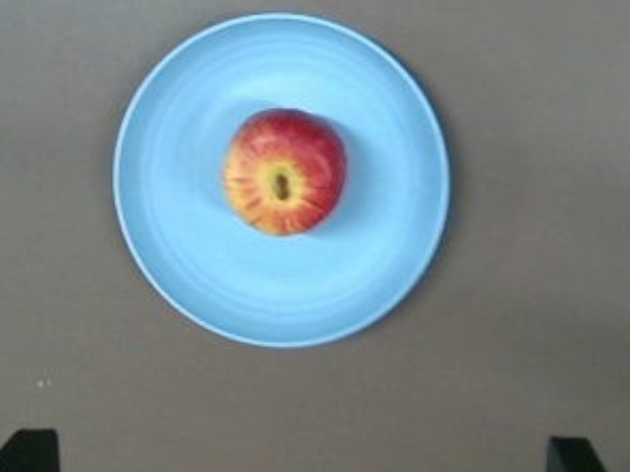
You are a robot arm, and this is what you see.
<question>Is a small cleared corner of the counter enough for the apple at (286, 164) if it's enough for the blue plate at (260, 290)?
A) no B) yes</question>
<answer>B)</answer>
<question>Should I tell someone to clear more table space for the blue plate at (260, 290) than for the apple?
A) no B) yes</question>
<answer>B)</answer>
